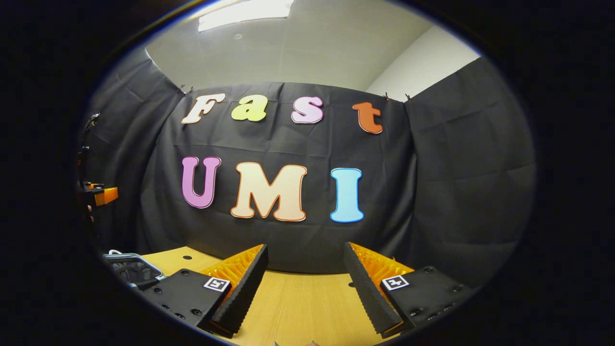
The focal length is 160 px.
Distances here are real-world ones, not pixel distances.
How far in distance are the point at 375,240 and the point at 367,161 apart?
50.2cm

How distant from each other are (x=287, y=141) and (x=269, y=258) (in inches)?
27.04

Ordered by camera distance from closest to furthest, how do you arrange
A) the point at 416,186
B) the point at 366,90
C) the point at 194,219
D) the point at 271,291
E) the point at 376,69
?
1. the point at 271,291
2. the point at 194,219
3. the point at 416,186
4. the point at 376,69
5. the point at 366,90

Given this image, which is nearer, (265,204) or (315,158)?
(265,204)

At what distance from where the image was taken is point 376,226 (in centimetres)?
72.3

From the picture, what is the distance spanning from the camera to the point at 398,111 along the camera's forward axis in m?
0.920

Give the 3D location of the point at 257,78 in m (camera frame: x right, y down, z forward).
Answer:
(-0.829, -1.860, 1.974)

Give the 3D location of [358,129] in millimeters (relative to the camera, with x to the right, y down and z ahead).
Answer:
(304, -320, 851)

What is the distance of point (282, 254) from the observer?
650mm

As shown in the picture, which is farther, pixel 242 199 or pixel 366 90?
pixel 366 90

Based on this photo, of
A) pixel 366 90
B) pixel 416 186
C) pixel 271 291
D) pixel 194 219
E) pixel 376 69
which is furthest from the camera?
pixel 366 90

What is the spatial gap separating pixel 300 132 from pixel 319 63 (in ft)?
5.915

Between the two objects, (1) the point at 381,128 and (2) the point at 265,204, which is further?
(1) the point at 381,128

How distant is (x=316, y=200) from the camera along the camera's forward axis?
2.392ft

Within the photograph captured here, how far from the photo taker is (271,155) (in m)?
0.759

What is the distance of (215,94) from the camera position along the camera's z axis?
0.848 metres

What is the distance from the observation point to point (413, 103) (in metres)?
0.840

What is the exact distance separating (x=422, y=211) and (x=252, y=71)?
9.367 feet

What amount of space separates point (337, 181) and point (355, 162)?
16.2 cm

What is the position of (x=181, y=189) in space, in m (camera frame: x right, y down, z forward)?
(-0.673, 0.073, 0.616)

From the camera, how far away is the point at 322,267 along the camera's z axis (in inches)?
25.50

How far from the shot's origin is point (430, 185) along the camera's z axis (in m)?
0.689

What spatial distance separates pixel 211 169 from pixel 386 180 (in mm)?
925
